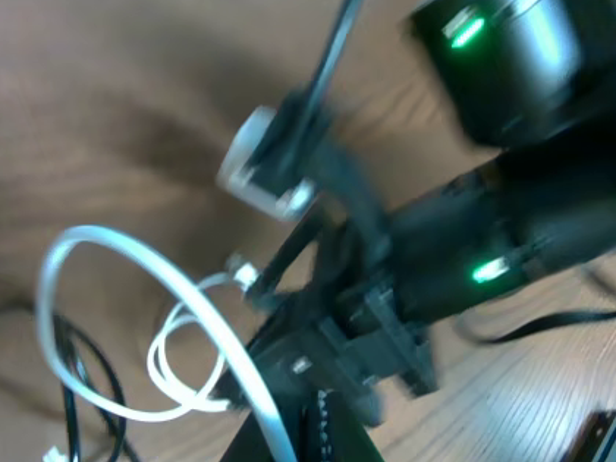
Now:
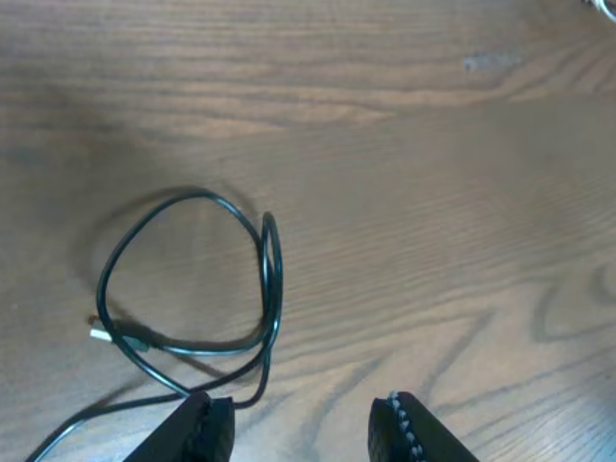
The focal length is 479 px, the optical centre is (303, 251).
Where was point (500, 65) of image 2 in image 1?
[337, 111]
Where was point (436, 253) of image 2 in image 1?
hidden
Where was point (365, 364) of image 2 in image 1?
out of view
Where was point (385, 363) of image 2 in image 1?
hidden
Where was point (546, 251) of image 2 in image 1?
hidden
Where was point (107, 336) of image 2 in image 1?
out of view
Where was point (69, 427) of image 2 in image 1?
out of view
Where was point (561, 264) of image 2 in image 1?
hidden
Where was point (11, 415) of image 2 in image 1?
out of view
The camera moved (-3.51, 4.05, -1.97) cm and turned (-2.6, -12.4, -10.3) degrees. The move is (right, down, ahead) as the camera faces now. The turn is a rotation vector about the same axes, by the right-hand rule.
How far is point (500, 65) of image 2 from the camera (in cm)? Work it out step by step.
In image 1: (337, 111)
Lens distortion: small
Without the rotation = (337, 111) rotated by (2.6, 12.4, 10.3) degrees = (474, 99)
Disparity in y = 99 - 65 = 34 px
Pixels from centre = 99 - 251 = -152 px
Depth = (focal length * move down - pixels from centre * move ahead) / disparity = (479 * 4.05 - (-152) * (-1.97)) / 34 = (1939.95 - 299.44) / 34 = 1640.51 / 34 = 48.3 cm
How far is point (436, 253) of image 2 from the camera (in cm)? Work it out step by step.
In image 1: hidden, so can't triangulate
Estimated depth ≈ 38.7 cm
